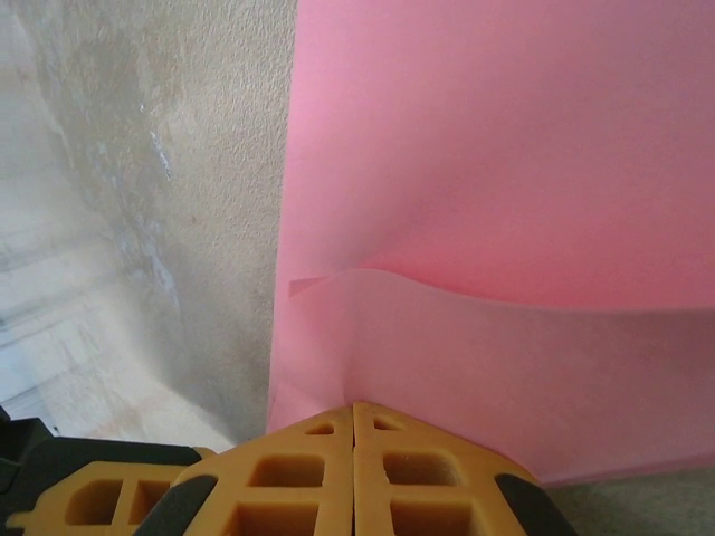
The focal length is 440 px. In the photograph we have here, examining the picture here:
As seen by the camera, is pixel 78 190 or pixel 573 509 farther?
pixel 78 190

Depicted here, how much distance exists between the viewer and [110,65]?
111 mm

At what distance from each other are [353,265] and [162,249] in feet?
0.258

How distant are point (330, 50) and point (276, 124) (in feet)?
0.060

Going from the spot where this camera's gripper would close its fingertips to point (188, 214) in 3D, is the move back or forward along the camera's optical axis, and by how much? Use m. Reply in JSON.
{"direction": "forward", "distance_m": 0.018}

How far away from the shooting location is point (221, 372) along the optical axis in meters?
0.135

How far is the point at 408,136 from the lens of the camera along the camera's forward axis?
6.0 centimetres

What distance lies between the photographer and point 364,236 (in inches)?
2.87

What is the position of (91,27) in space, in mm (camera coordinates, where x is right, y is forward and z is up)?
(-67, 110, 60)

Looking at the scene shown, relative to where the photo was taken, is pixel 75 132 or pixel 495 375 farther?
pixel 75 132

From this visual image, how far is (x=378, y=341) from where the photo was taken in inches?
3.14

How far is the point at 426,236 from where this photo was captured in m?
0.065

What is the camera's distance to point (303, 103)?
71 millimetres

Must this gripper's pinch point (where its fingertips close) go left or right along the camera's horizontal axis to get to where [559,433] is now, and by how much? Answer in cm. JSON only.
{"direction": "right", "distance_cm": 2.8}

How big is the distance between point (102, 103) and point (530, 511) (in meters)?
0.137

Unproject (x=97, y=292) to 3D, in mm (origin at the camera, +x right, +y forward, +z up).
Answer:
(-116, 198, -12)

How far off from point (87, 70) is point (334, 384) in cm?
10.9

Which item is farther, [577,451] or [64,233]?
[64,233]

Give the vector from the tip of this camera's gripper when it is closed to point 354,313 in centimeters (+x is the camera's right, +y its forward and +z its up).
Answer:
(-0.1, -1.3, 2.5)

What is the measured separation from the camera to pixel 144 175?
12.1 cm

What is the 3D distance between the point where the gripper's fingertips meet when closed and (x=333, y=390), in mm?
9

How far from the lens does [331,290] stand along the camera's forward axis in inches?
3.27

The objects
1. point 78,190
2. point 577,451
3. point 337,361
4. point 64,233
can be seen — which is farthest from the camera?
point 64,233

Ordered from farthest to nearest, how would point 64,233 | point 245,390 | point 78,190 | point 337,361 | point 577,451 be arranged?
point 64,233
point 78,190
point 245,390
point 337,361
point 577,451

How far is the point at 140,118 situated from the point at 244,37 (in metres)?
0.050

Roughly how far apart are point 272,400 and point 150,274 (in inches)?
2.49

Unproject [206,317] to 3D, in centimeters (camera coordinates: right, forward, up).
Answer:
(-4.4, 12.9, -1.5)
